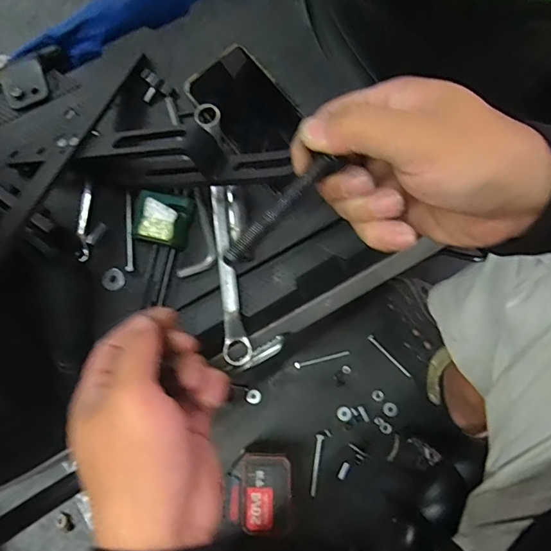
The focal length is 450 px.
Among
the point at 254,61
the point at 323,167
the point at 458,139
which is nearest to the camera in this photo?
the point at 458,139

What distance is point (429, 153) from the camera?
21.3cm

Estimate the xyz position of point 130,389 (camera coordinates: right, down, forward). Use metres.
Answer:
(-0.077, 0.061, 0.239)

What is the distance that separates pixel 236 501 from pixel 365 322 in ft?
1.135

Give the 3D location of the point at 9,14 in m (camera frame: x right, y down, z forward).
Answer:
(-0.561, -0.550, 0.947)

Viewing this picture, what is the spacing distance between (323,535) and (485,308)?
0.430 m

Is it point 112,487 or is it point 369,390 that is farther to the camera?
point 369,390

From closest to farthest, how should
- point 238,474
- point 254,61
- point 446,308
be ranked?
point 254,61
point 446,308
point 238,474

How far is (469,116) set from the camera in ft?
0.717

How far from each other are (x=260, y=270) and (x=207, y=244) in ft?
0.195

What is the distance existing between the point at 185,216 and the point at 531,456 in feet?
1.313

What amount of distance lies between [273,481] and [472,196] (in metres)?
0.570

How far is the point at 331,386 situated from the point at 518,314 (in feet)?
1.320

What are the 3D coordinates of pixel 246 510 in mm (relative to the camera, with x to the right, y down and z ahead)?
(-41, 340, 649)

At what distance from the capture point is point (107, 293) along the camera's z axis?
45.9cm

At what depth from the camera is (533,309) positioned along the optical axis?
40.0cm

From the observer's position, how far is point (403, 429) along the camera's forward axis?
0.727 meters

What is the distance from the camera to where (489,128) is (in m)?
0.220

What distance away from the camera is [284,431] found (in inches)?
29.46

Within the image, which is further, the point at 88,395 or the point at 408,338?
the point at 408,338

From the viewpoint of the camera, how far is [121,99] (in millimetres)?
501

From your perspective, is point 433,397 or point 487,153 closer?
point 487,153

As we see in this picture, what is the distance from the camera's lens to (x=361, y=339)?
0.778 meters
